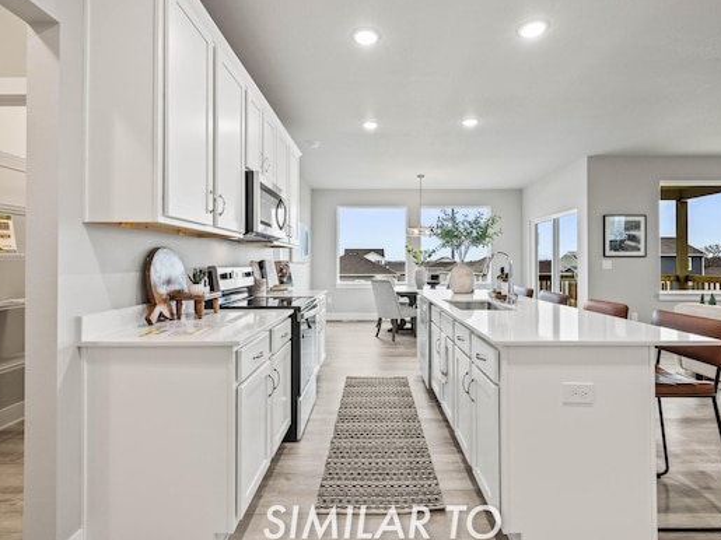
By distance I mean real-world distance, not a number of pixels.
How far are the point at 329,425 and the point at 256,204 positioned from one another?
5.06ft

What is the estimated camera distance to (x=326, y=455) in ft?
8.42

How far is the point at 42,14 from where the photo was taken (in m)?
1.56

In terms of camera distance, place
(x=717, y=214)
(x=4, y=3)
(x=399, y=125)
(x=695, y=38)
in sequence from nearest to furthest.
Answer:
(x=4, y=3) < (x=695, y=38) < (x=399, y=125) < (x=717, y=214)

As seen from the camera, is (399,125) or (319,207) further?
(319,207)

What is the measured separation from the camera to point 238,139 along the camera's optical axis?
2648 mm

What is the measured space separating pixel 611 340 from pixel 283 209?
2.66 metres

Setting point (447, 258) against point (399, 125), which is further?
point (447, 258)

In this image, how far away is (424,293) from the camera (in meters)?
3.98

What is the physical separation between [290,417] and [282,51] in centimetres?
240

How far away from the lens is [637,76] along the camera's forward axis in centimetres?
331

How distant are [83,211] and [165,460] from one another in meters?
0.98

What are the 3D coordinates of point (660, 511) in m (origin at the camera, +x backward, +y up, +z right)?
(-1.93, -1.08, 1.35)

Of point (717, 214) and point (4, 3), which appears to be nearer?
point (4, 3)

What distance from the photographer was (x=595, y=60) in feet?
10.0

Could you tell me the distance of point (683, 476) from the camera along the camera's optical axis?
223 centimetres

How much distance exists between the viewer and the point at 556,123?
4481 millimetres

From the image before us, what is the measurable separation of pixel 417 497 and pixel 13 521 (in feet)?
5.73

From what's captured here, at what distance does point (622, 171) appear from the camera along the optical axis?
5.88m

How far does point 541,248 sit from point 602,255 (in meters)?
2.08

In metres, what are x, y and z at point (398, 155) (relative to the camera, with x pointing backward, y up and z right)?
(-5.88, 1.52, 0.51)

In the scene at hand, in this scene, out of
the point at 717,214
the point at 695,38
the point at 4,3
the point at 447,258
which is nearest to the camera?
the point at 4,3

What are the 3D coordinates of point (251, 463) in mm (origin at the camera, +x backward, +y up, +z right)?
(-1890, -813, -455)
